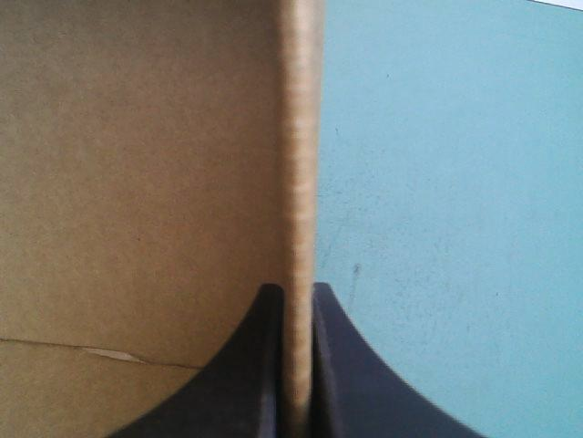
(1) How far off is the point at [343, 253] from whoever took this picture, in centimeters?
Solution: Depth: 42.8 centimeters.
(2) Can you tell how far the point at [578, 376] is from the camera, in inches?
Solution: Depth: 15.8 inches.
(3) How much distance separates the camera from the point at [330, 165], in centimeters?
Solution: It's about 45.4 centimeters away.
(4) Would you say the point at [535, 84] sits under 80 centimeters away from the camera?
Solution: yes
